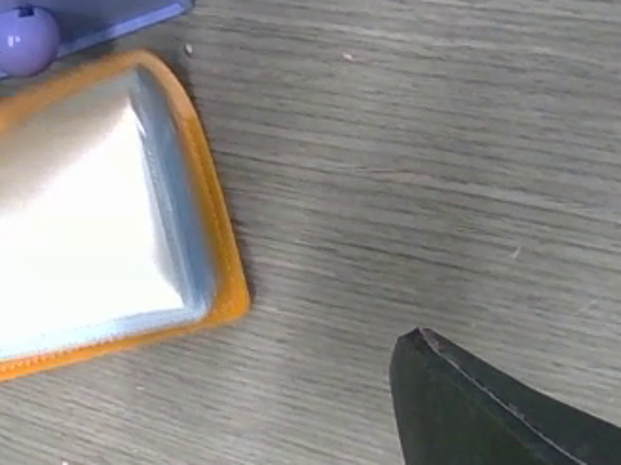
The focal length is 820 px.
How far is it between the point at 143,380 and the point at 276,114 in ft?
0.282

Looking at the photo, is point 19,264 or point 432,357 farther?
point 19,264

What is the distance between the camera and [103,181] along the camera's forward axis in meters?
0.208

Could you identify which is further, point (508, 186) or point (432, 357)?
point (508, 186)

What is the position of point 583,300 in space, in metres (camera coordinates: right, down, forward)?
(0.066, 0.017, 0.212)

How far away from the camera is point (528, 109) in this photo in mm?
212

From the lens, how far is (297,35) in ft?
0.732

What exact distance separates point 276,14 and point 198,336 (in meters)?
0.092

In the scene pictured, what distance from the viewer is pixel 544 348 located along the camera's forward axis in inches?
8.43

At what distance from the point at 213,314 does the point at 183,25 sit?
8.2cm

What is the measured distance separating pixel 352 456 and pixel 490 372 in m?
0.109

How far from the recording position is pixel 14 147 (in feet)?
0.705

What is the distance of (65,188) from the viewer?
211mm

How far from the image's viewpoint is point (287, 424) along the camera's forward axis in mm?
228

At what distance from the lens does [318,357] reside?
0.741 feet

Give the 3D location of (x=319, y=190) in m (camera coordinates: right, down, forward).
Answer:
(0.002, -0.011, 0.224)

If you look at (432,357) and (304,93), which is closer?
(432,357)

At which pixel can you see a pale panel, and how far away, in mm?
[31, 221], 215 mm
